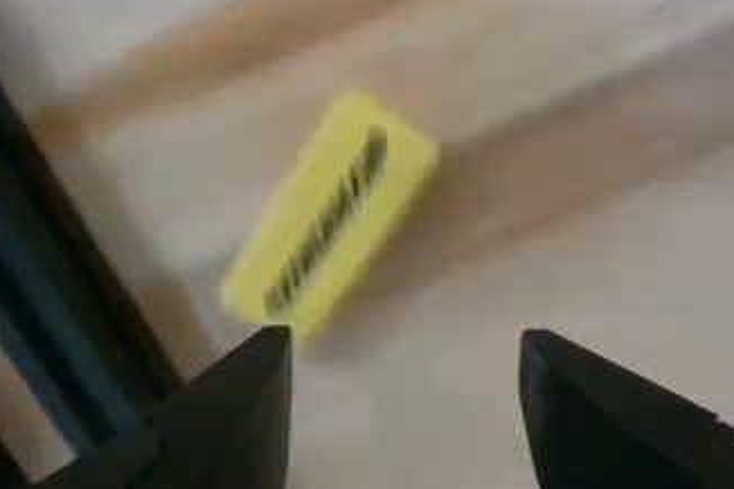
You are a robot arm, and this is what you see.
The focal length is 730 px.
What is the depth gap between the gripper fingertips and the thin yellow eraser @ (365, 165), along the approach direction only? 1.6 inches along the approach axis.
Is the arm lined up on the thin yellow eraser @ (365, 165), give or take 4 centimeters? yes
